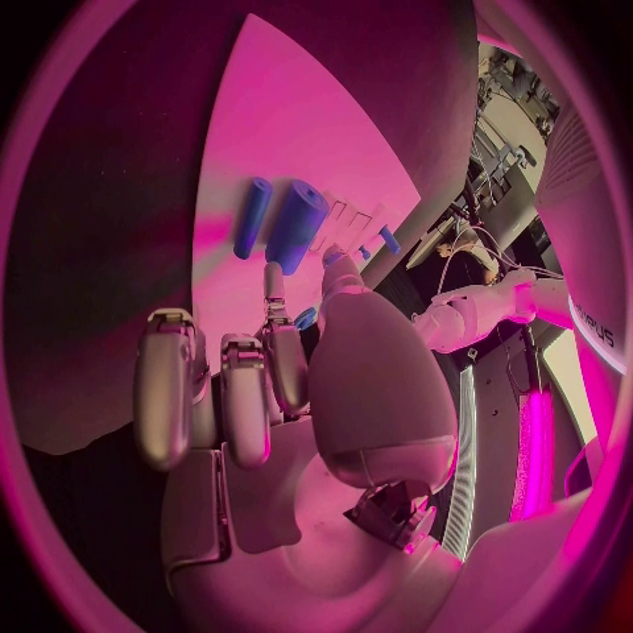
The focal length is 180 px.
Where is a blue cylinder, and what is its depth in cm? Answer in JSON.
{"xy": [303, 210], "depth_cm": 10.8}
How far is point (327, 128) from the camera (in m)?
0.10
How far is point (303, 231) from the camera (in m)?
0.12
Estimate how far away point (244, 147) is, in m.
0.08
